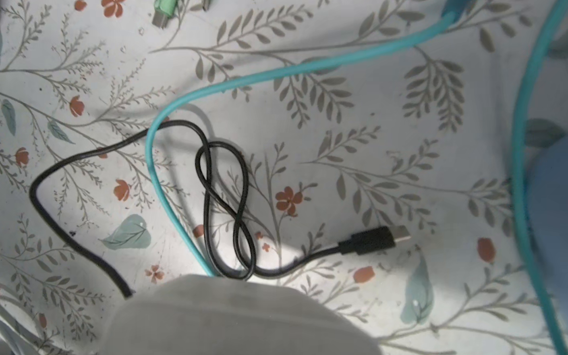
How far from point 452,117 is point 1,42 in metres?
0.260

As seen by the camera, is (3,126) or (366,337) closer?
(366,337)

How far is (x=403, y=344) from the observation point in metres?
0.139

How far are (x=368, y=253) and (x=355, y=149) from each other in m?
0.046

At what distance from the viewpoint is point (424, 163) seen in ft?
0.438

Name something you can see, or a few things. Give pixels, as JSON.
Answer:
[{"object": "black cable", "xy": [364, 241]}]

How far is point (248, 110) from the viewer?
13.7 cm

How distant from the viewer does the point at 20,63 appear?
5.74 inches

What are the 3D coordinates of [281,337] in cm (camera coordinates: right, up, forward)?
(-0.1, -2.9, 5.4)

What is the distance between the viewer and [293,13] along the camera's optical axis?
0.133 meters

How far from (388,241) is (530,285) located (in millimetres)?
58

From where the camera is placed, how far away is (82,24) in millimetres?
141

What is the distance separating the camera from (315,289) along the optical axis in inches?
5.53

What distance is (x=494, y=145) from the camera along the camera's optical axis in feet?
0.429

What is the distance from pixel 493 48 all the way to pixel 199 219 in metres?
0.150

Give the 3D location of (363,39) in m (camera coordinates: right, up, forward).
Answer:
(0.035, 0.059, 0.132)
